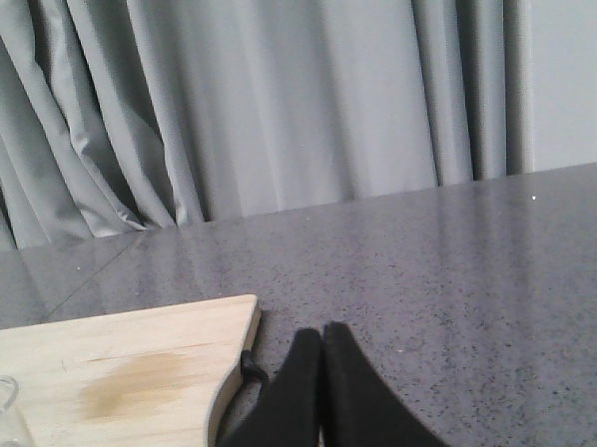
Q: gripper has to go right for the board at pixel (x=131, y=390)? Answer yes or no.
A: No.
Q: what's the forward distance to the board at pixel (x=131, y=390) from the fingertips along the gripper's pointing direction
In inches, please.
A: 5.6 in.
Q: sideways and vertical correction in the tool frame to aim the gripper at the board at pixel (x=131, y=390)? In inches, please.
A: 4.4 in left and 4.8 in down.
